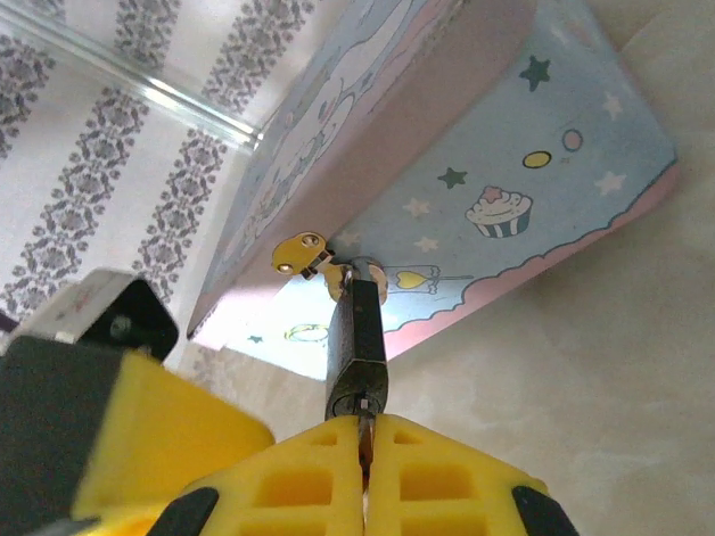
* **the surface at (39, 84) depth:** 25.2 in
* **the surface at (637, 121) depth:** 4.1 in
* **the surface at (327, 24) depth:** 20.8 in
* **the surface at (457, 35) depth:** 3.5 in
* **the surface at (197, 129) depth:** 29.6 in
* **the surface at (375, 443) depth:** 3.0 in
* **the surface at (552, 458) z distance from camera:** 4.9 in
* **the surface at (457, 35) to the surface at (637, 121) straight line:** 1.9 in
